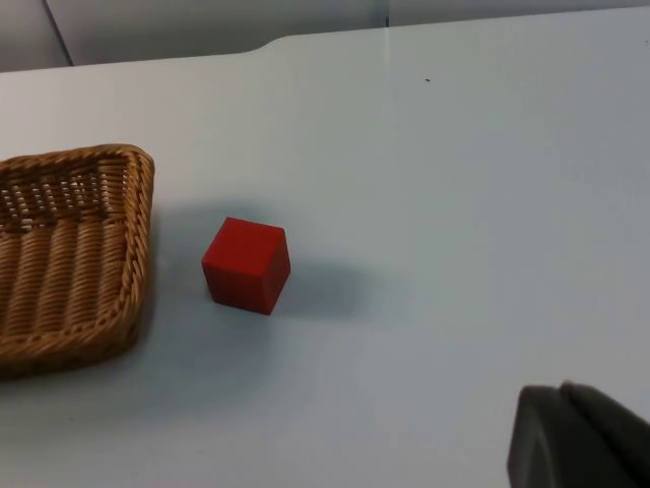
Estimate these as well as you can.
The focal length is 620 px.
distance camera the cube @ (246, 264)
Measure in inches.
17.9 inches
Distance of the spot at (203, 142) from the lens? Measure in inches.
25.1 inches
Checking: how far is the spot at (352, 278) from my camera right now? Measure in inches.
19.9 inches
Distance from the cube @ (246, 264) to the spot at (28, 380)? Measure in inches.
7.2 inches
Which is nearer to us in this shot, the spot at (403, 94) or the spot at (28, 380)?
the spot at (28, 380)
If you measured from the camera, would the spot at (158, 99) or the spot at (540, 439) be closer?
the spot at (540, 439)
